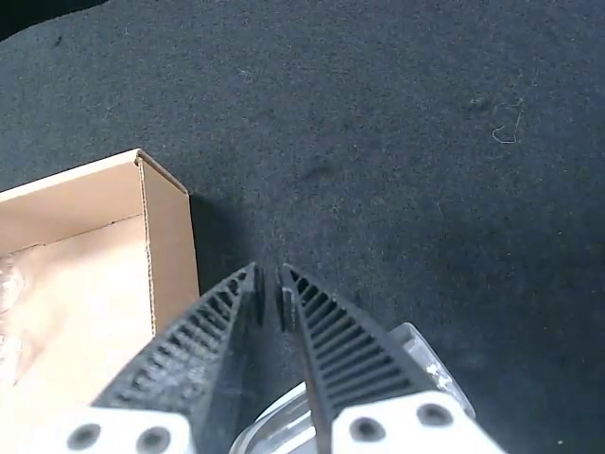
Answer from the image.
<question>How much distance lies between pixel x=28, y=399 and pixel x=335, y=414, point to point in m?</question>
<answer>~0.233 metres</answer>
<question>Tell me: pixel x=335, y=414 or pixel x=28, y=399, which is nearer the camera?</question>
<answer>pixel x=335, y=414</answer>
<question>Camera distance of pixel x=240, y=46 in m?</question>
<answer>~0.294 metres</answer>
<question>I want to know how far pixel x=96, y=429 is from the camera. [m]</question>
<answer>~0.075 metres</answer>
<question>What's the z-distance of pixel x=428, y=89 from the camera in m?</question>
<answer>~0.247 metres</answer>
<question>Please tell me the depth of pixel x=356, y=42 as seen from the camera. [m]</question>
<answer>~0.270 metres</answer>
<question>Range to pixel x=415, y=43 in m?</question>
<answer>~0.260 metres</answer>
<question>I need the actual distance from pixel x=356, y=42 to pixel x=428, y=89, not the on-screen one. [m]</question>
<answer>~0.058 metres</answer>
